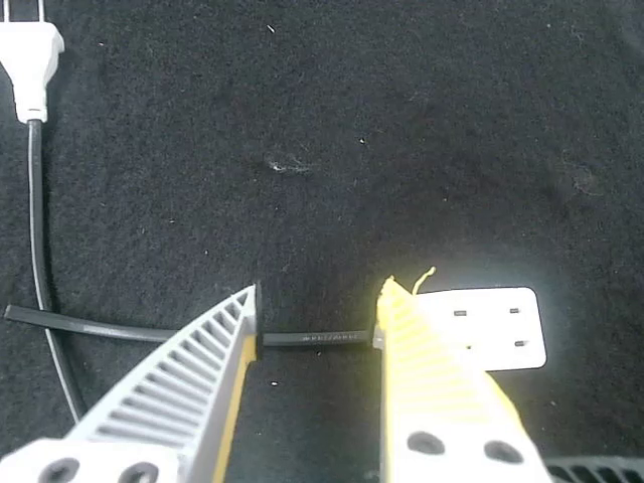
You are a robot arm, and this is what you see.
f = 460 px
Depth reading at the surface at 520,31, in cm? Just the number.
Answer:
22.6
What distance is the surface at 206,54 from the camera at, in cm? Just the number.
Answer:
19.8
From where the camera stands, is the surface at 340,434 or the surface at 416,356 closer?
Answer:
surface at 416,356
